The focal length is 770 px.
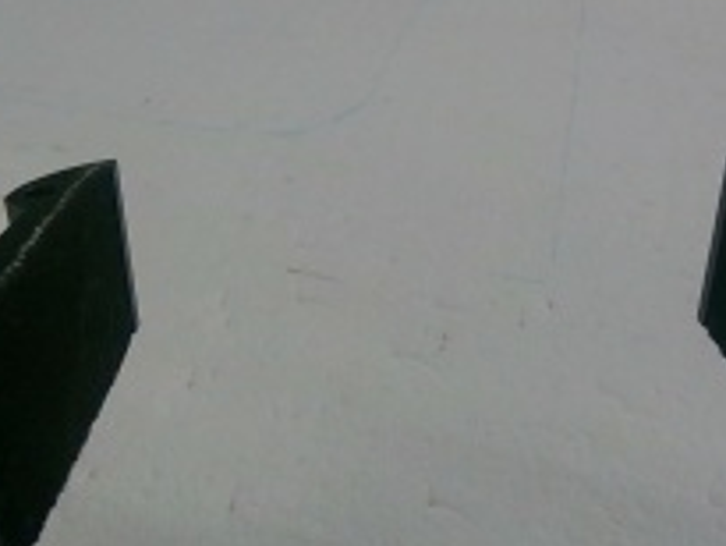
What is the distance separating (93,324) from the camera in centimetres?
9.7

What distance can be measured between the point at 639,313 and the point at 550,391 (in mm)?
37

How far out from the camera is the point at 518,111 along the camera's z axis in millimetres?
270

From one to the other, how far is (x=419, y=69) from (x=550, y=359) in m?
0.155

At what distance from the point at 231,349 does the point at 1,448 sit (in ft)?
0.344

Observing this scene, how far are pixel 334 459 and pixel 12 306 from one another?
91 millimetres

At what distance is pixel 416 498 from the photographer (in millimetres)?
149

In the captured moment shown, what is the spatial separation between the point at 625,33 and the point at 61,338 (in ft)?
0.977

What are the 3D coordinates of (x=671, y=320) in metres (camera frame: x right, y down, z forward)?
(0.075, 0.011, 0.187)

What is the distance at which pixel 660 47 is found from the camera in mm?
313

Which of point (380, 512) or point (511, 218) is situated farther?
point (511, 218)

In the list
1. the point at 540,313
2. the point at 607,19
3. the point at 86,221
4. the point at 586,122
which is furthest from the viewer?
the point at 607,19

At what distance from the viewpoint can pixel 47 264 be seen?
86 millimetres

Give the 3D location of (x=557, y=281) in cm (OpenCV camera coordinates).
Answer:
(5.0, 0.2, 19.9)

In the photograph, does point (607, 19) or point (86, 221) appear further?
point (607, 19)

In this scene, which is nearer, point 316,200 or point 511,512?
point 511,512

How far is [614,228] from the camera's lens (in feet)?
0.708

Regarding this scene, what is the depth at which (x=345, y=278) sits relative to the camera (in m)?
0.199

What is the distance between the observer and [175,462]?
0.155 meters

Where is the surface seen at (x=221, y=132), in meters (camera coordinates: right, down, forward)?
(-0.048, -0.047, 0.258)

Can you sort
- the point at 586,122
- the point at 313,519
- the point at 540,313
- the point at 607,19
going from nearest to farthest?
the point at 313,519 < the point at 540,313 < the point at 586,122 < the point at 607,19

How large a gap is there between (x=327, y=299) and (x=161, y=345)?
42 mm

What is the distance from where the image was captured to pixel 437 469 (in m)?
0.154
